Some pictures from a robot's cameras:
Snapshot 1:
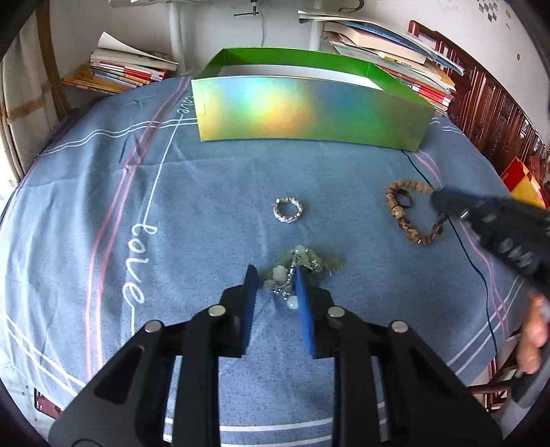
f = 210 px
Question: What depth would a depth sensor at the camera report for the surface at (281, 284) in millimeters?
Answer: Somewhere near 125 mm.

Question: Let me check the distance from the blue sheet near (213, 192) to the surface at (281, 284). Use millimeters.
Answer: Close to 94 mm.

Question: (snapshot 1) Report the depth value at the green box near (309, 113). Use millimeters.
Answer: 191 mm, roughly.

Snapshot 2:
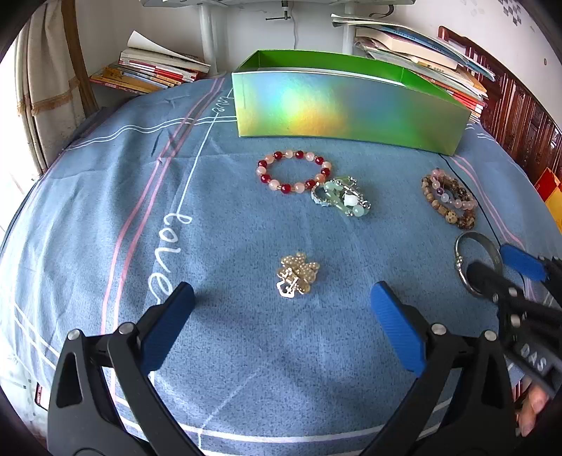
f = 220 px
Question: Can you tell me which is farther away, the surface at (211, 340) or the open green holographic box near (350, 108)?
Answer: The open green holographic box near (350, 108).

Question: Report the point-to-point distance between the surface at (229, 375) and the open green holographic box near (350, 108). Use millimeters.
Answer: Estimated: 232 mm.

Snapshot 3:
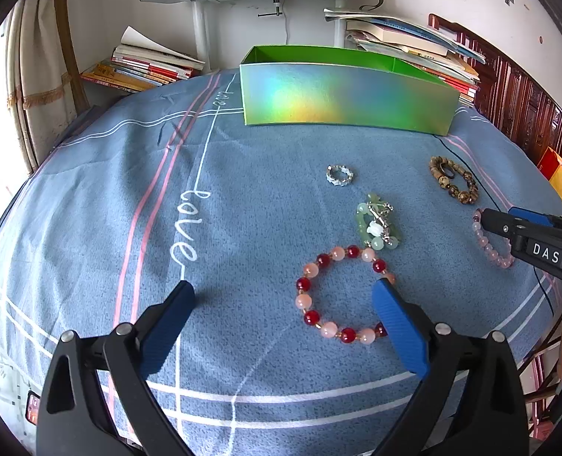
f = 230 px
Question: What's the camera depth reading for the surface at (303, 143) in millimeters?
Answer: Approximately 212 mm.

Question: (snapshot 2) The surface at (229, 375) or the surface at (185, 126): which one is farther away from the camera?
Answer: I'd go with the surface at (185, 126).

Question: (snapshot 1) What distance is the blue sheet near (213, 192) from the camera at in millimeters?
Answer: About 170 mm from the camera.

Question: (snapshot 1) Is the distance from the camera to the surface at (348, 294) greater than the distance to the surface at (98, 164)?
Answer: nope

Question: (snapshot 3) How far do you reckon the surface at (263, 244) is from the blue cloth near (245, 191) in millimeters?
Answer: ~51 mm

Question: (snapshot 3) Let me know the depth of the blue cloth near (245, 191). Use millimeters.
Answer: Approximately 169 mm.

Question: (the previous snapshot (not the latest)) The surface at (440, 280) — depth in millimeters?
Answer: It's 114 mm away.

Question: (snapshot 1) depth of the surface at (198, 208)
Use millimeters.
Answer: I'd say 160 mm.

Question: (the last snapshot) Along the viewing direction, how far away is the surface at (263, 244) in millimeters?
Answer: Its depth is about 139 mm.

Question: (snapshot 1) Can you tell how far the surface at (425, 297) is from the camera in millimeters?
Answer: The camera is 122 mm from the surface at (425, 297).

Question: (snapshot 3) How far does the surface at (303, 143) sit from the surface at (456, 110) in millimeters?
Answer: roughly 340 mm

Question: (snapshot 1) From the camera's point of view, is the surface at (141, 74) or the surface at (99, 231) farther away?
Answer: The surface at (141, 74) is further away.

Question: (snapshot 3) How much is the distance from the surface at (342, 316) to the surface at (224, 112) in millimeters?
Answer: Estimated: 279 mm.

